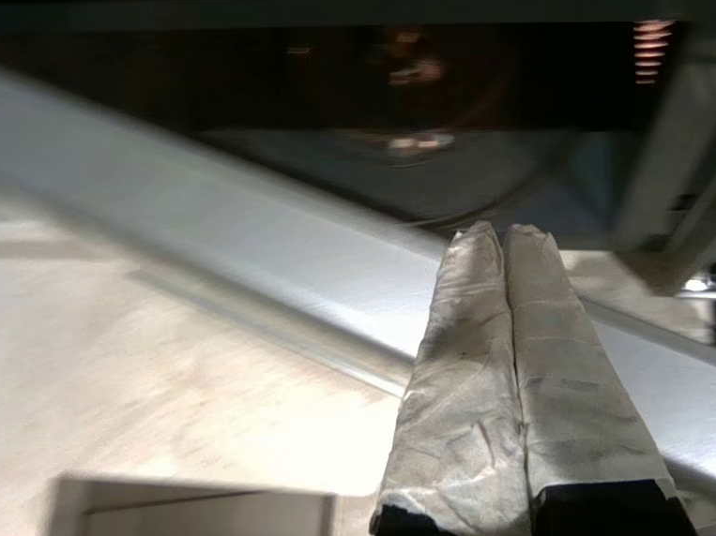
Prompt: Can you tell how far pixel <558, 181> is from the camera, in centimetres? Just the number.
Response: 43.2

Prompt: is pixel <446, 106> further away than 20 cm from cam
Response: yes

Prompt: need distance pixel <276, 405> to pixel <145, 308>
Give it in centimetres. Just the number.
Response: 13.5

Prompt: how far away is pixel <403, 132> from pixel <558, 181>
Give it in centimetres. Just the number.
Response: 12.3

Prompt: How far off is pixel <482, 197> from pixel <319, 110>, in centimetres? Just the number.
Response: 14.9

